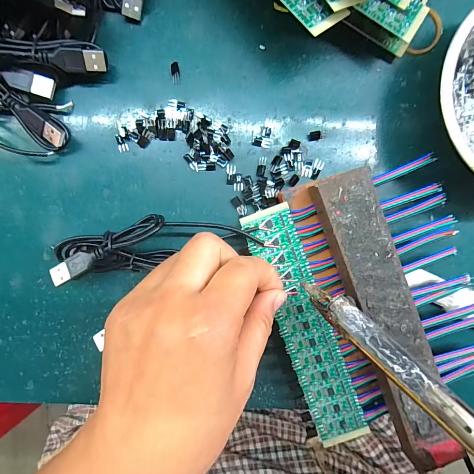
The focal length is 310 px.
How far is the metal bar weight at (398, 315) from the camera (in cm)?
19.7
